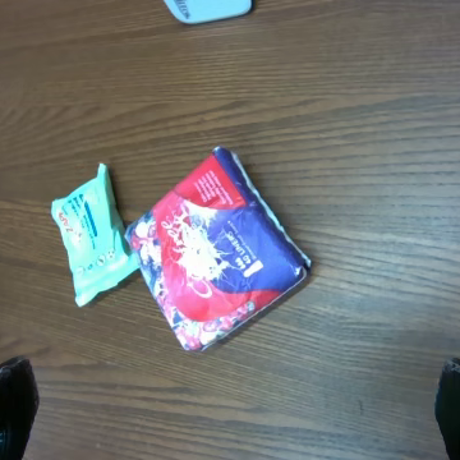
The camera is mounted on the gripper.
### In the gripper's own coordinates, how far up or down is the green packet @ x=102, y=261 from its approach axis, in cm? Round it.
13 centimetres down

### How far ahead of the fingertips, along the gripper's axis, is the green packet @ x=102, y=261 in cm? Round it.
30 centimetres

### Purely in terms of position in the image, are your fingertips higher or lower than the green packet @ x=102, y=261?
lower

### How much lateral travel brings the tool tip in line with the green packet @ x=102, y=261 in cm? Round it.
14 centimetres left

